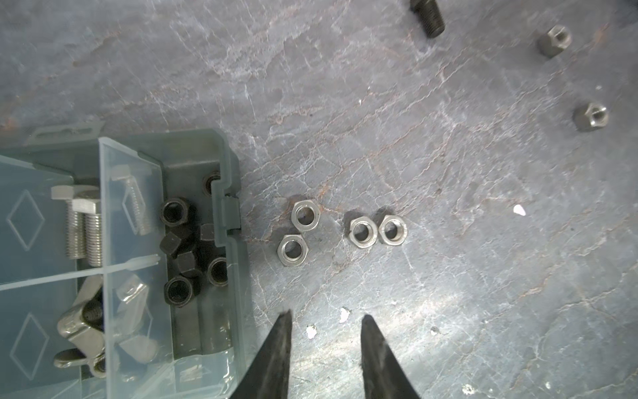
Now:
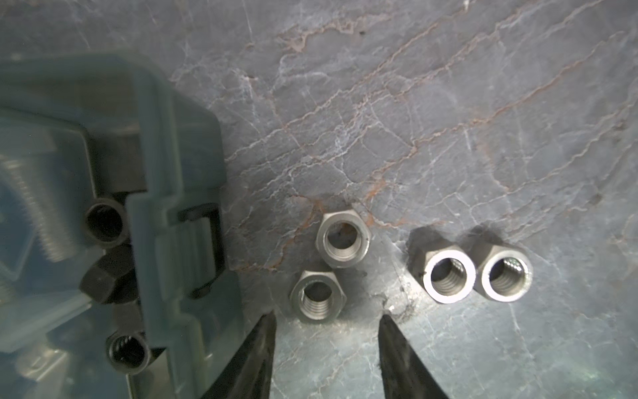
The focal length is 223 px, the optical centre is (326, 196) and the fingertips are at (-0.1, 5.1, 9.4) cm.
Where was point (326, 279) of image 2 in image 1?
[298, 238]
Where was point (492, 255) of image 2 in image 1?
[385, 219]
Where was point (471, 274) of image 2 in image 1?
[374, 229]
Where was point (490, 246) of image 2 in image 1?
[384, 215]
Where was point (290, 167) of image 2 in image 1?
[276, 181]
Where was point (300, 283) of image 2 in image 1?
[282, 241]
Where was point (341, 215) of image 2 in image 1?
[304, 202]
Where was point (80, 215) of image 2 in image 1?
[156, 210]
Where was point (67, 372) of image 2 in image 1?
[146, 299]
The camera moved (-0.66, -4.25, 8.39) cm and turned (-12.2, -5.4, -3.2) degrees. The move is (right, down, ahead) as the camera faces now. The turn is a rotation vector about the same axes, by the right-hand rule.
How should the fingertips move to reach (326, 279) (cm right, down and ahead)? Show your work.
In image 1: (298, 238)
Lens distortion: small
Without the rotation = (298, 238) rotated by (12.2, 5.4, 3.2) degrees = (319, 189)
Disparity in y = 189 - 279 = -90 px
Pixels from centre = 189 - 196 = -7 px
Depth = (focal length × move down - pixels from centre × move ahead) / disparity = (223 × (-4.25) - (-7) × 8.39) / (-90) = (-947.75 - (-58.73)) / (-90) = -889.02 / (-90) = 9.9 cm
Right of the camera ≈ 0.0 cm
Down from the camera ≈ 3.4 cm
From the fingertips = (right, down, depth) - fingertips = (0.0, 3.4, 9.9) - (-0.1, 5.1, 9.4) = (0.1, -1.7, 0.5) cm
If I closed now, would that point be between the fingertips? maybe
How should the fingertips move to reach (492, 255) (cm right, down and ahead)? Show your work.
In image 1: (385, 219)
Lens distortion: small
Without the rotation = (385, 219) rotated by (12.2, 5.4, 3.2) degrees = (408, 175)
Disparity in x = 408 - 492 = -84 px
Pixels from centre = 408 - 326 = 82 px
Depth = (focal length × move right - pixels from centre × move ahead) / disparity = (223 × (-0.66) - 82 × 8.39) / (-84) = (-147.18 - 687.98) / (-84) = -835.16 / (-84) = 9.9 cm
Right of the camera = (x - centre x) × depth / focal length = (492 - 326) × 9.9 / 223 = 7.4 cm
Down from the camera = (y - centre y) × depth / focal length = (255 - 196) × 9.9 / 223 = 2.6 cm
From the fingertips = (right, down, depth) - fingertips = (7.4, 2.6, 9.9) - (-0.1, 5.1, 9.4) = (7.5, -2.5, 0.5) cm
If I closed now, would that point be between the fingertips? no
